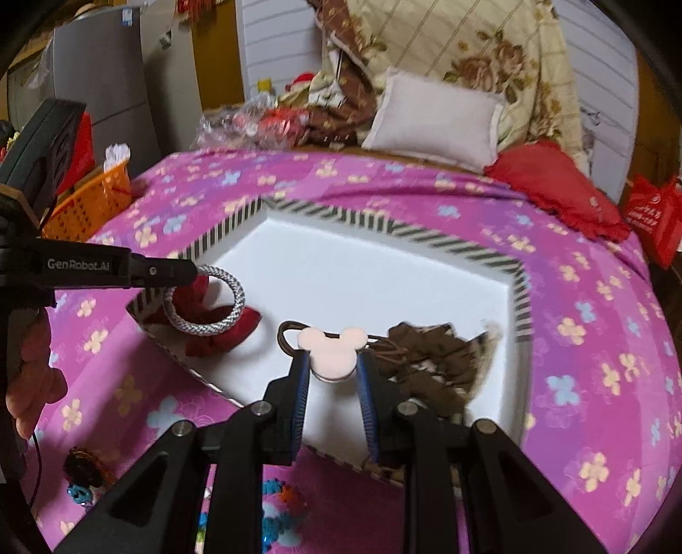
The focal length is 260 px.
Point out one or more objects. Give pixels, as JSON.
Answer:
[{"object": "silver rope bracelet", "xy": [203, 301]}, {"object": "pink mouse-head hair tie", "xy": [330, 347]}]

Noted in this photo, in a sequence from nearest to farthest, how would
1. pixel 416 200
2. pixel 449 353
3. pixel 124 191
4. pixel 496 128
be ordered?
pixel 449 353 → pixel 416 200 → pixel 124 191 → pixel 496 128

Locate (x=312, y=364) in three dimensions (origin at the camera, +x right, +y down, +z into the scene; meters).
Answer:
(-0.008, 0.035, 0.123)

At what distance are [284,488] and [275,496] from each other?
10mm

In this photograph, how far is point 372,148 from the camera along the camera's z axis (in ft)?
2.301

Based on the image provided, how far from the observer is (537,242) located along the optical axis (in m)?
0.298

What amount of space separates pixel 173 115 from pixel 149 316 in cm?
172.4

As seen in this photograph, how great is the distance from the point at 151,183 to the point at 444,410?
0.793 m

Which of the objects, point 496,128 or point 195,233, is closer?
point 195,233

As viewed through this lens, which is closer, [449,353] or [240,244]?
[449,353]

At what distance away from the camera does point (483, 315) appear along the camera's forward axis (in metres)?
0.212

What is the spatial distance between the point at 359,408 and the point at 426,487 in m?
0.124

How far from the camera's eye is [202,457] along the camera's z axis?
64mm

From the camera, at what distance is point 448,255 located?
0.827ft

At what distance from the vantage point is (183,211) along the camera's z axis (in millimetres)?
411

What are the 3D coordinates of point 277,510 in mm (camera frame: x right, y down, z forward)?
(-32, 134, 116)

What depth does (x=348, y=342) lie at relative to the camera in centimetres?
13.1

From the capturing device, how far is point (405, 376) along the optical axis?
0.160 m
